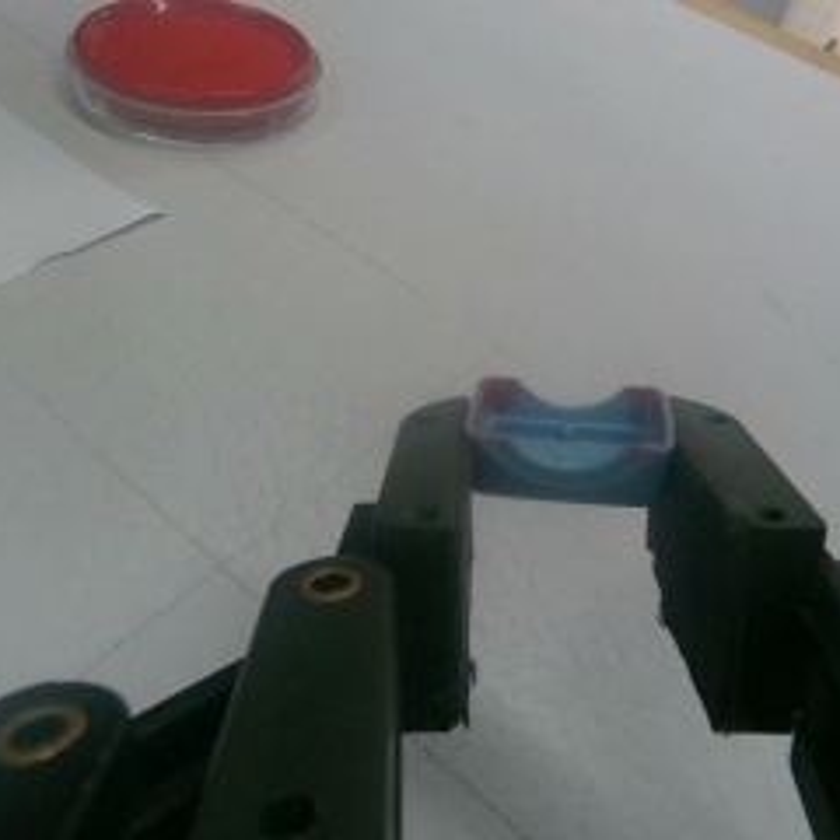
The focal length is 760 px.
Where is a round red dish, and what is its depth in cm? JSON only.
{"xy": [194, 68], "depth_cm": 24.5}
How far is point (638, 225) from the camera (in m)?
0.26
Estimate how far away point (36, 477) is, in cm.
15.1
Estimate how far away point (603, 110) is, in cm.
30.7
